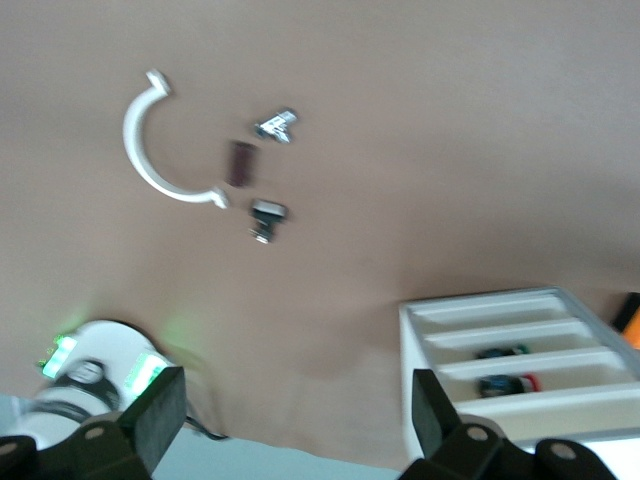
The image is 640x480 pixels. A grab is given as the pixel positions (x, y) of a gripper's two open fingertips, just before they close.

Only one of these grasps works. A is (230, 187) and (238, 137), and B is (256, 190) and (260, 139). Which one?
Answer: A

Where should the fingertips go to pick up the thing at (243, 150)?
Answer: [[226, 162], [259, 167]]

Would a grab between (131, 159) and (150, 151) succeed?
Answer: Yes

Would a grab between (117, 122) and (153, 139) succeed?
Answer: Yes

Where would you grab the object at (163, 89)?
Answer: [[118, 146], [154, 133]]

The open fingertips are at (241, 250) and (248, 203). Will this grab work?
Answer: No

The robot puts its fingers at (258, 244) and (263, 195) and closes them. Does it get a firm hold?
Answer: Yes

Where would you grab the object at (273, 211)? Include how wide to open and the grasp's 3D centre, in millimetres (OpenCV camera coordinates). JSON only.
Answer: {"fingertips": [[245, 201], [284, 234]], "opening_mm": 80, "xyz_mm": [-90, -41, 604]}

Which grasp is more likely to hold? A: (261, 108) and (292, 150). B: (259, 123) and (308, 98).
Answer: A

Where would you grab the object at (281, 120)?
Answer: [[249, 135], [303, 114]]

